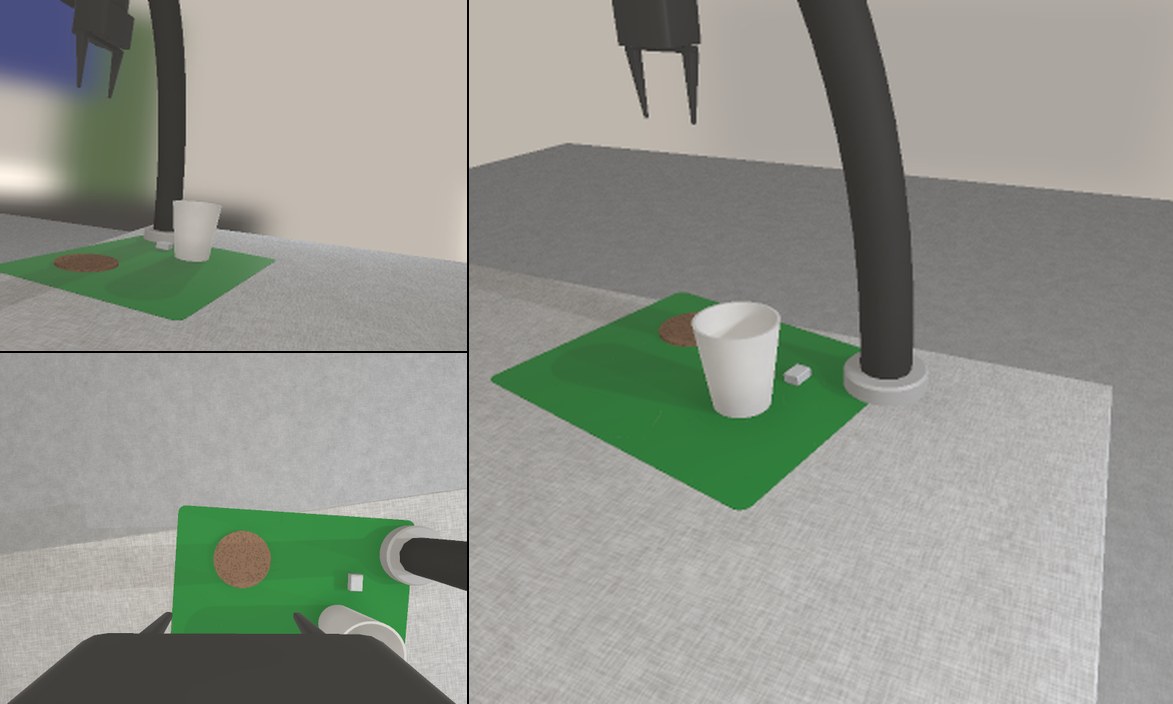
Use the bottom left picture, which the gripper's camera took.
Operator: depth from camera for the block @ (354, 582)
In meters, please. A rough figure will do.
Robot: about 0.36 meters
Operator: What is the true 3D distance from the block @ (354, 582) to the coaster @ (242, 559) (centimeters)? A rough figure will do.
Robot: about 17 centimeters
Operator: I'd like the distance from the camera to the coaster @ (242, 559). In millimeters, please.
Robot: about 371 millimeters
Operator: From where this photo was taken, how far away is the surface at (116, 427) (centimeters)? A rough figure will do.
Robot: about 123 centimeters
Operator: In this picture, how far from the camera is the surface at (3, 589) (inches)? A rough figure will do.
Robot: about 15 inches
